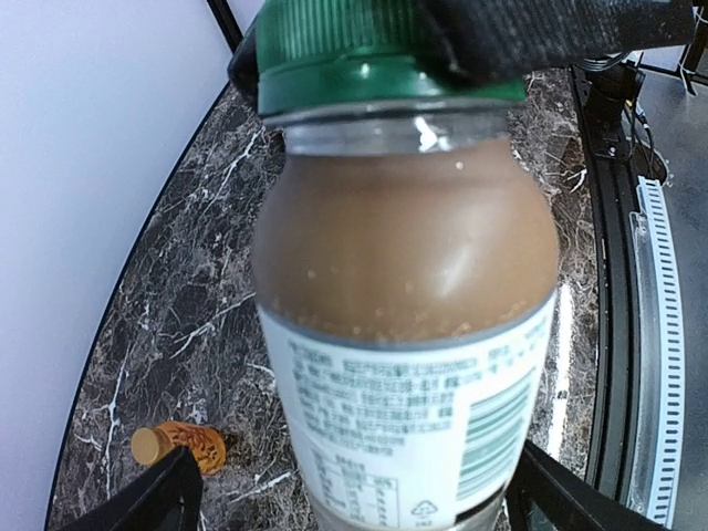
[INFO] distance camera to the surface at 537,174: 0.482 metres
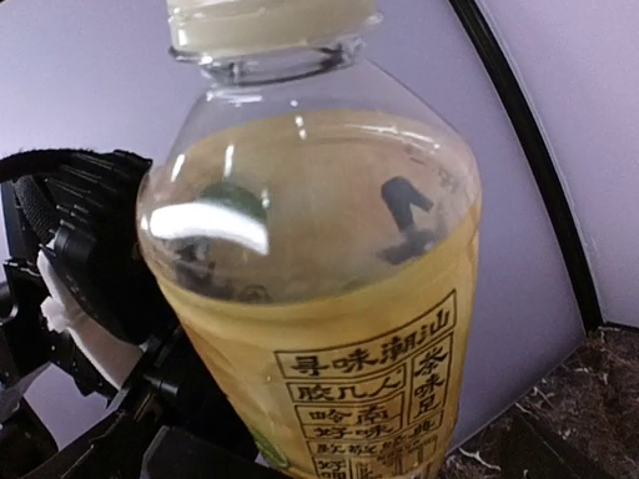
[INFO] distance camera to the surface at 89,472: 0.070 metres
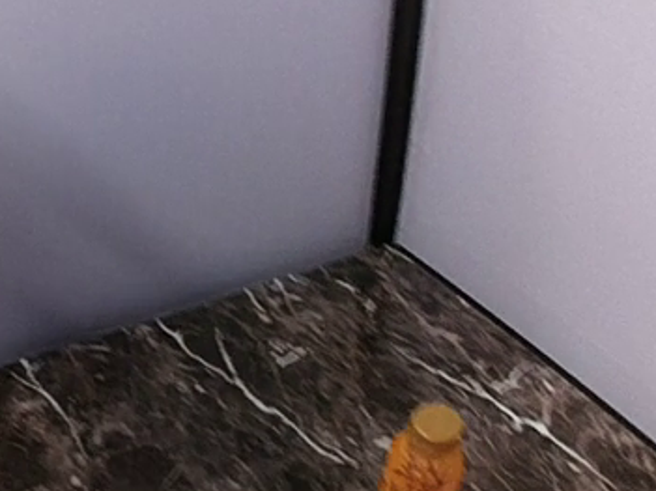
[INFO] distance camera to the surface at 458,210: 0.815 metres
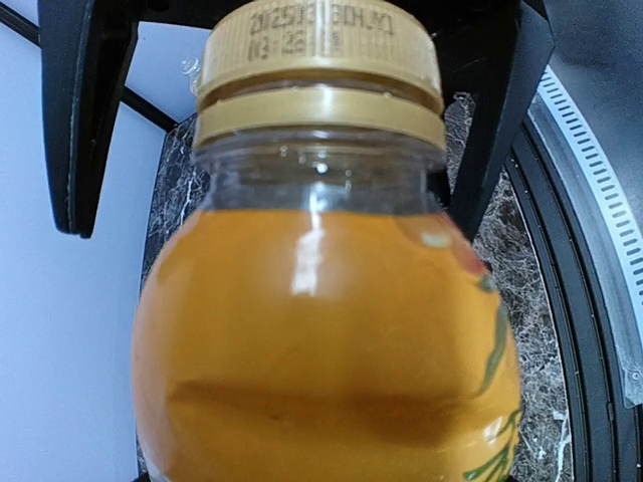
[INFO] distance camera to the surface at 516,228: 0.331 metres
